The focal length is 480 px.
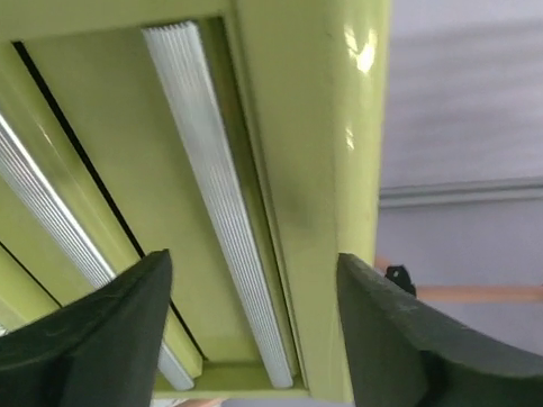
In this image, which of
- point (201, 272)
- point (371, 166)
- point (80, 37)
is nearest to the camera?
point (80, 37)

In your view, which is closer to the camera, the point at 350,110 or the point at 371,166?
the point at 350,110

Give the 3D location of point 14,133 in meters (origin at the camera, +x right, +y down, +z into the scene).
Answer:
(-0.076, -0.021, 0.139)

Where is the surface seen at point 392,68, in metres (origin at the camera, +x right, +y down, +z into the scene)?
(0.130, -0.145, 0.521)

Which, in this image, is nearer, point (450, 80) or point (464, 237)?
point (450, 80)

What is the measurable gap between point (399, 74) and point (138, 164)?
1.422ft

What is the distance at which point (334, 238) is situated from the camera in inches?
6.34

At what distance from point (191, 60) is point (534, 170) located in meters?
0.741

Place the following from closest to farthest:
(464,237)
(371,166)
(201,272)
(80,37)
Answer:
(80,37) → (371,166) → (201,272) → (464,237)

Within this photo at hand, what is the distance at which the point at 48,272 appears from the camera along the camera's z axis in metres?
0.213

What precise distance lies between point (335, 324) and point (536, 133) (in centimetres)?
55.8

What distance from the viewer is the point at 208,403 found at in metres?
0.392

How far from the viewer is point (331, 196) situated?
5.72 inches

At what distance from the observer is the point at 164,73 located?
0.120 meters

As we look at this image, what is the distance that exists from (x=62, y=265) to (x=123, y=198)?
2.17 inches

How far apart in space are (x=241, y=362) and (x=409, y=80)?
0.380 metres

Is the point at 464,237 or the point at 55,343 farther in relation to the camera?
the point at 464,237

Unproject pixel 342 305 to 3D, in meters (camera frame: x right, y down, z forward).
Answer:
(0.020, 0.028, 0.135)

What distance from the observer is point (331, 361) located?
9.65 inches

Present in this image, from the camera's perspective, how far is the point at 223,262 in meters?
0.205

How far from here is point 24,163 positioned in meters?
0.147

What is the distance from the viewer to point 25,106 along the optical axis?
136mm

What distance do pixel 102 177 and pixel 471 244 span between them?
2.268 ft
